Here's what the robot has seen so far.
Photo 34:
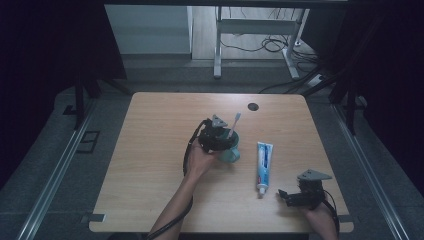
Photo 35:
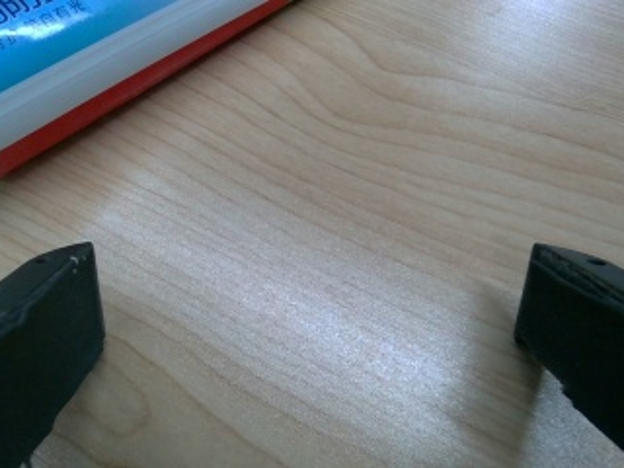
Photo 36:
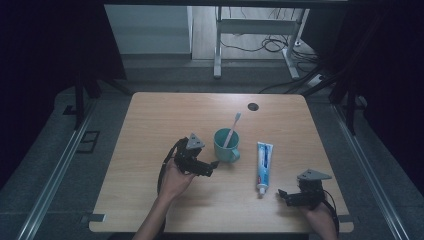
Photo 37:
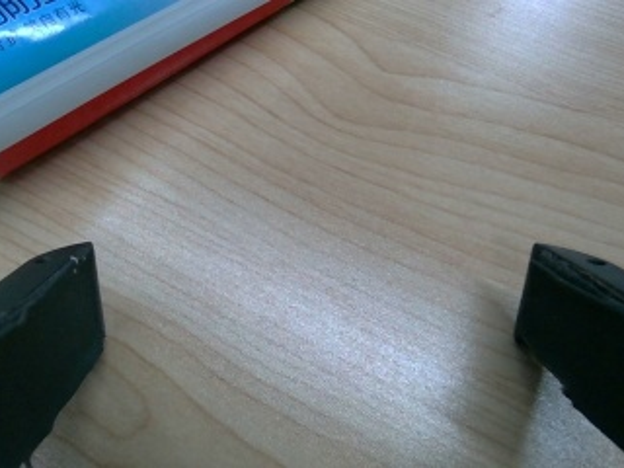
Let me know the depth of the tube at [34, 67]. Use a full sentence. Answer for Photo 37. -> The tube at [34, 67] has a depth from the camera of 3.6 in.
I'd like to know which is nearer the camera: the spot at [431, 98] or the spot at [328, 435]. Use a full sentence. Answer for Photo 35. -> From the camera's viewpoint, the closer of the spot at [431, 98] and the spot at [328, 435] is the spot at [328, 435].
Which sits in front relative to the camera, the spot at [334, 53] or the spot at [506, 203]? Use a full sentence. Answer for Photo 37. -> In the depth comparison of the spot at [334, 53] and the spot at [506, 203], the closer one is the spot at [506, 203].
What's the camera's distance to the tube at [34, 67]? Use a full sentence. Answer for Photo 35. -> Relative to the camera, the tube at [34, 67] sits at a depth of 3.6 in.
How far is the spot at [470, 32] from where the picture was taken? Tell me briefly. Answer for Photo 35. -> The camera depth at the spot at [470, 32] is 5.8 in.
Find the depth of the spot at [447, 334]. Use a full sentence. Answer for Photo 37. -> The distance between the lens and the spot at [447, 334] is 4.0 in.
